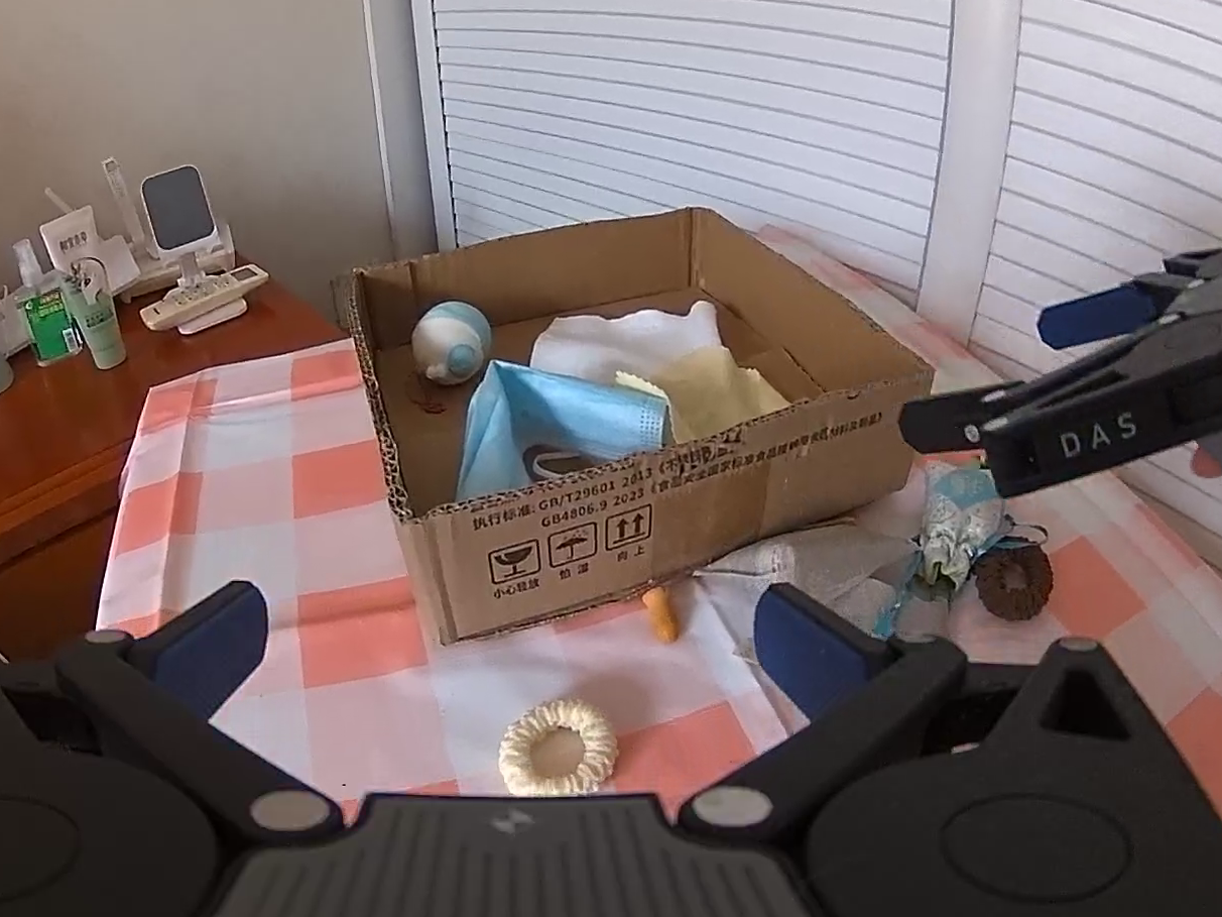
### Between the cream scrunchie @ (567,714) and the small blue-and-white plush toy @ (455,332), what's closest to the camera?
Pretty sure it's the cream scrunchie.

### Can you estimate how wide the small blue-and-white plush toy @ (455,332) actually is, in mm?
45 mm wide.

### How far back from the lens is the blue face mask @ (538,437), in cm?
It's roughly 36.6 cm from the lens.

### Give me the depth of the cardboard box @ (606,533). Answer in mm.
Maybe 291 mm.

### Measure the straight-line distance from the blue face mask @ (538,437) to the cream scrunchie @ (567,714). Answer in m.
roughly 0.143 m

